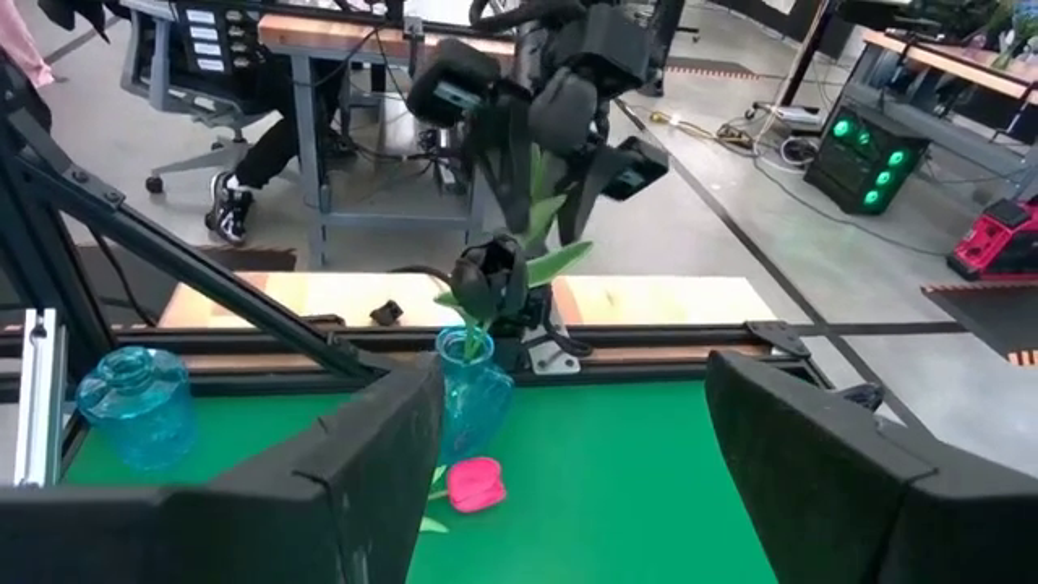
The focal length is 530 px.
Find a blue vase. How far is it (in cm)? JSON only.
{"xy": [135, 390], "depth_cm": 38.7}
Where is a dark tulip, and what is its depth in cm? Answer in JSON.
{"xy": [488, 274], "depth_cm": 42.3}
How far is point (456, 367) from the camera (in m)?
0.416
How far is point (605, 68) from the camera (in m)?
0.333
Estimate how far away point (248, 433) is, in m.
0.462
